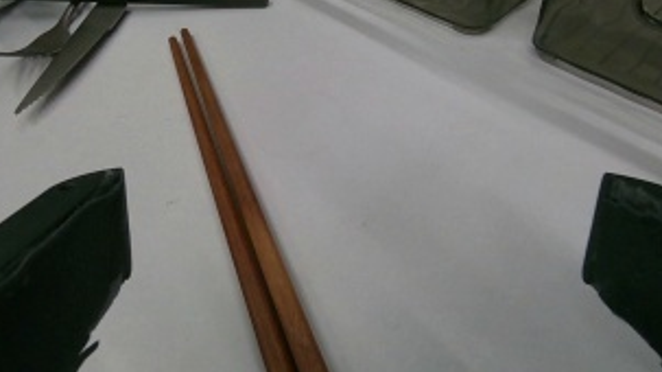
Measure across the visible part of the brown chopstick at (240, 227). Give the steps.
Actual size ≈ 1.4 cm
Endpoints: (226, 233), (265, 218)
Size in the image = √((265 − 226)² + (233 − 218)²) = 42 px
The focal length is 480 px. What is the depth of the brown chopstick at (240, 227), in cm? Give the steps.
Distance = focal length × actual size ÷ size in the image = 480 × 1.4 ÷ 42 = 16.0 cm
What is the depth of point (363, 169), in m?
0.176
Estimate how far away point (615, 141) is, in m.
0.168
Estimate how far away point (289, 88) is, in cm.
21.3
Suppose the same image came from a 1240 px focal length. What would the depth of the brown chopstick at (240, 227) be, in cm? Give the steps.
Distance = focal length × actual size ÷ size in the image = 1240 × 1.4 ÷ 42 = 41.3 cm
